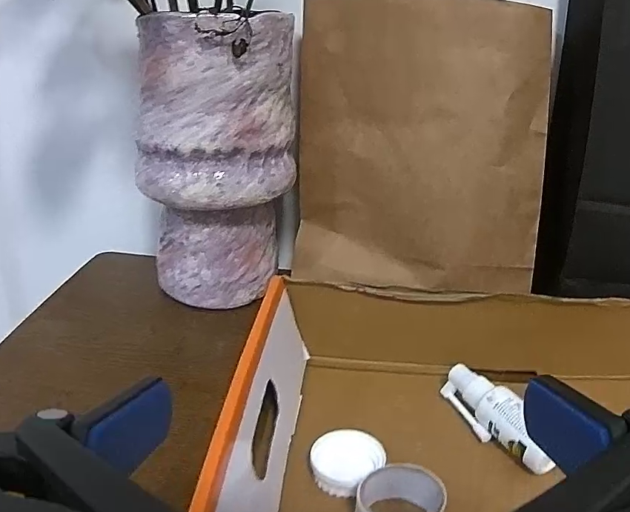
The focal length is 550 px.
How far into the scene is the brown paper bag at (419, 143), counting from the camera?
1: 33.1 inches 2: 64.4 inches 3: 17.0 inches 4: 125.4 inches
-> 3
How far into the scene is the open cardboard box at (245, 365), counting from the camera?
1: 10.9 inches 2: 23.8 inches
-> 1
How far into the scene is the brown table at (71, 336), counting from the camera?
1: 25.6 inches 2: 10.6 inches 3: 16.5 inches 4: 6.8 inches
-> 3
